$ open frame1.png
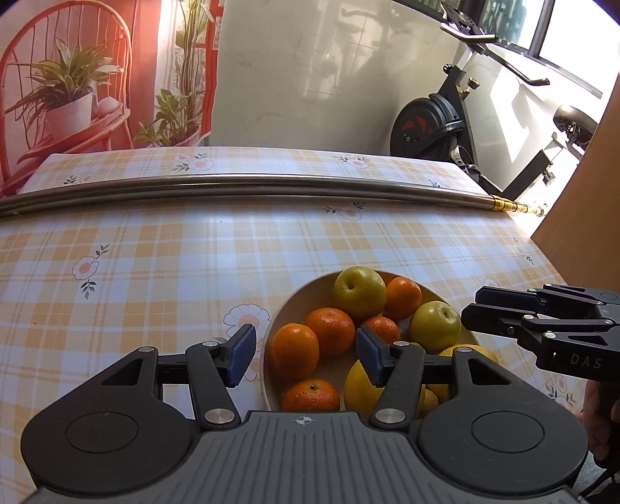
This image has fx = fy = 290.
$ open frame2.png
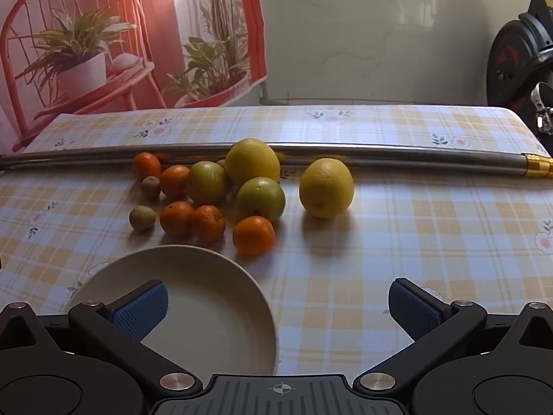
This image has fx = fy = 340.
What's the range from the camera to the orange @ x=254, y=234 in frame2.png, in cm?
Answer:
approx. 30.0 cm
